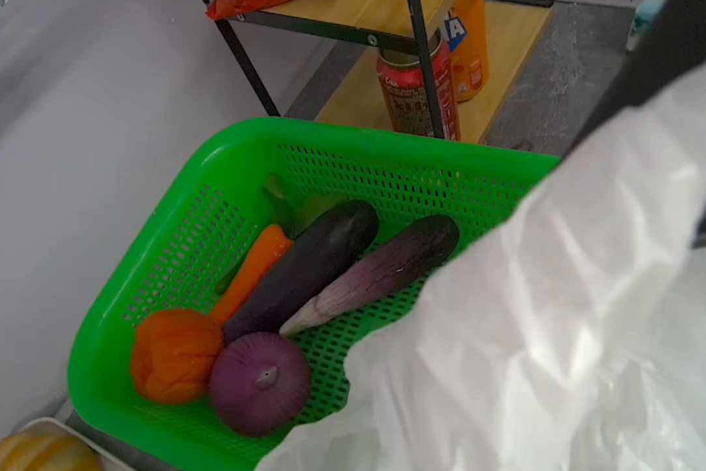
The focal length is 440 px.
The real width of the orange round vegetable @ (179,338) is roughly 6cm.
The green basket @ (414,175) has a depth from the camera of 37cm.
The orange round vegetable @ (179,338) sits 33cm from the camera.
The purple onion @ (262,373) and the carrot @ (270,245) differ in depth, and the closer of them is the purple onion.
